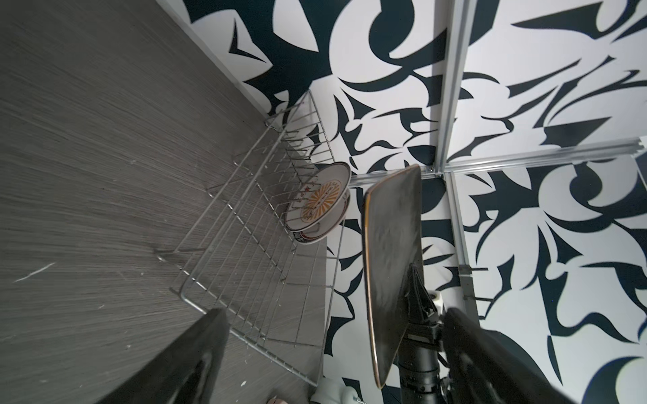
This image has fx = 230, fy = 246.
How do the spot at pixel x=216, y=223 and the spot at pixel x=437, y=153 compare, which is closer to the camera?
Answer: The spot at pixel x=216, y=223
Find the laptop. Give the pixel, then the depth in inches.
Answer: No laptop in view, so I can't say.
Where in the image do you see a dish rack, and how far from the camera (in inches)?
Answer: x=267, y=244, 19.4 inches
